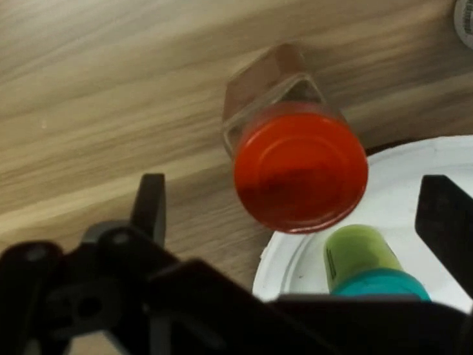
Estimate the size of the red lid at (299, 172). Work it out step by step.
Actual span ≈ 4.3 cm
Opposite edges: (234, 172), (367, 172)
Span in the image = 367 - 234 = 133 px
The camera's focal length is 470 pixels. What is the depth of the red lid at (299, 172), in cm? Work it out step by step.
Distance from the camera = focal length × actual span / span in the image = 470 × 4.3 / 133 = 15.2 cm
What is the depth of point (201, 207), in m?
0.28
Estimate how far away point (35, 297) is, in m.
0.09
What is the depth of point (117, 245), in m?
0.11
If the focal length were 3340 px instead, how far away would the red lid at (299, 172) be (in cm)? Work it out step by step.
Distance from the camera = focal length × actual span / span in the image = 3340 × 4.3 / 133 = 108.0 cm
